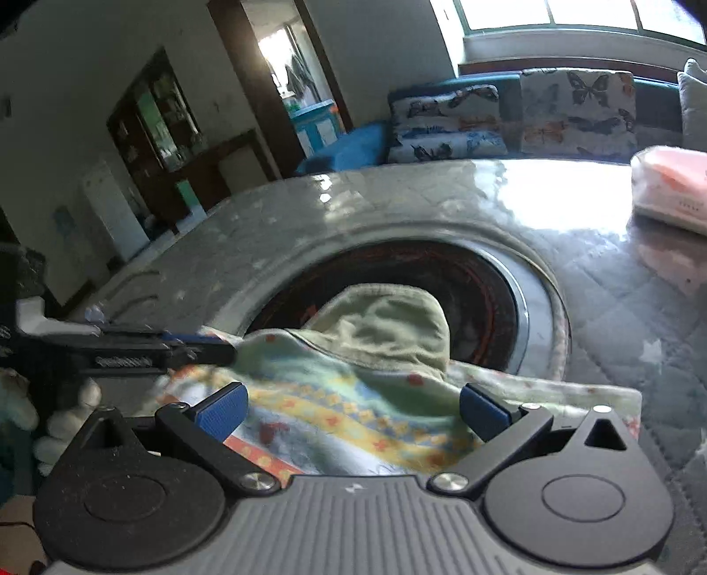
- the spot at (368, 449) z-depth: 144 mm
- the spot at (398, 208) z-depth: 370 mm
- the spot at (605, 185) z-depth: 270 mm
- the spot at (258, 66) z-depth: 2098 mm
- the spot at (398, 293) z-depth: 217 mm
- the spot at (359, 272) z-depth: 292 mm
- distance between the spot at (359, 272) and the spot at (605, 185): 298 mm
